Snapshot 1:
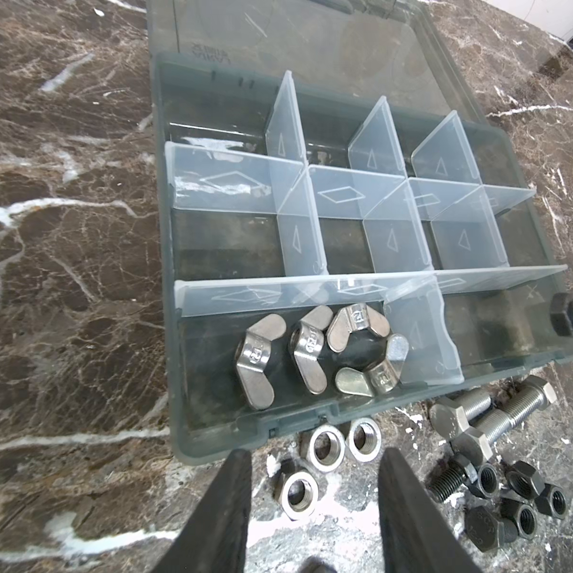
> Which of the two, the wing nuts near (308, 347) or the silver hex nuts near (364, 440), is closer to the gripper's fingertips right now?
wing nuts
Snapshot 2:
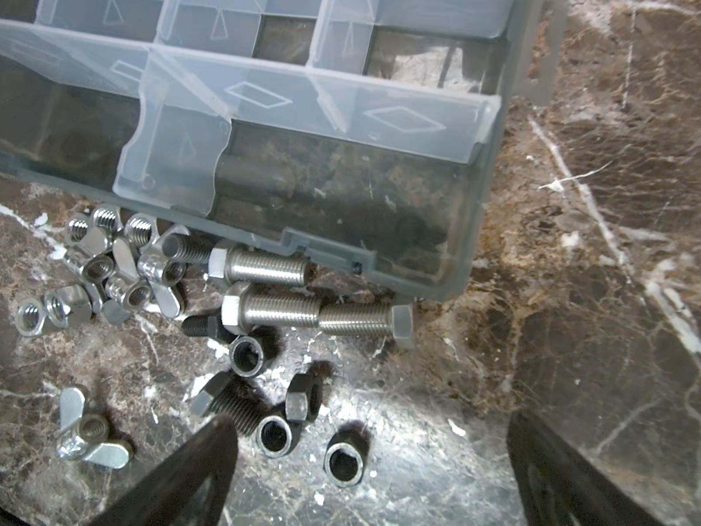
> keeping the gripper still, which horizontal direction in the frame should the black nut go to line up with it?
right
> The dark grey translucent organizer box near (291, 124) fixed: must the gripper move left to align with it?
Yes
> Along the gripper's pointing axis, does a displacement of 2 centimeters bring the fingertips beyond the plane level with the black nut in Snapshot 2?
No
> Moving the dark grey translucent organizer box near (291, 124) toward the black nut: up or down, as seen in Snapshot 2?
down
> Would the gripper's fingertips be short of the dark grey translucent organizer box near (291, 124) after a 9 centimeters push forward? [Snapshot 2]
Yes
